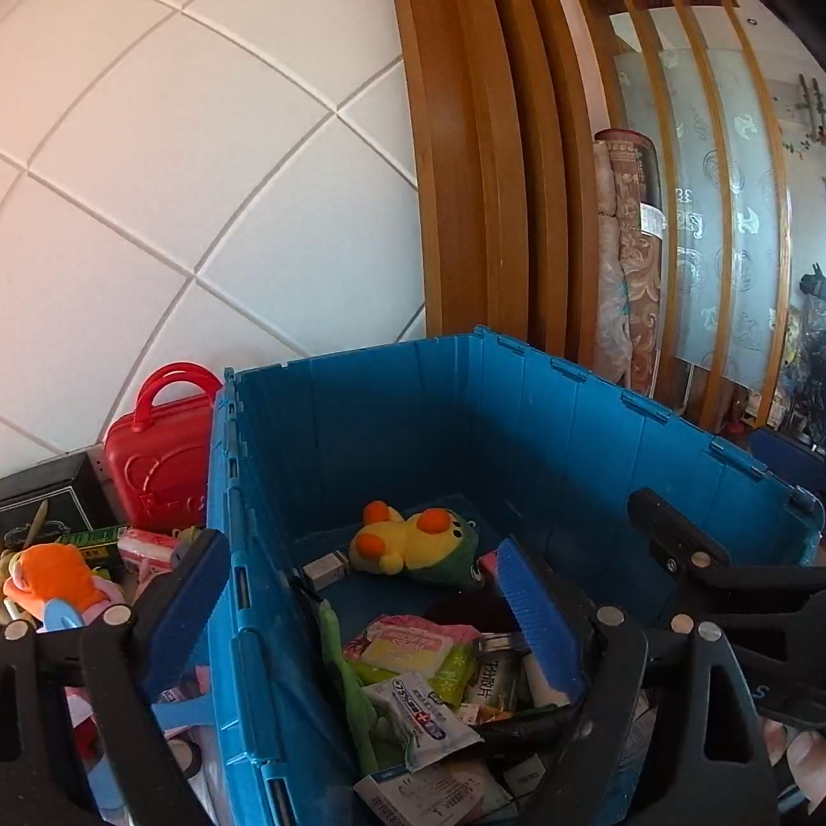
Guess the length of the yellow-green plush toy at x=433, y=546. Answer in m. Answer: 0.161 m
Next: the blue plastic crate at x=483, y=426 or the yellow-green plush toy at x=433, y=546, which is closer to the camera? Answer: the yellow-green plush toy
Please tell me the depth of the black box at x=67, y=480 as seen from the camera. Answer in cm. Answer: 51.2 cm
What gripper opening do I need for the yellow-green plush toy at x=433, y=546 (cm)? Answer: 9.6 cm
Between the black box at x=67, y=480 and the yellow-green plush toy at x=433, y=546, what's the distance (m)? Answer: 0.582 m
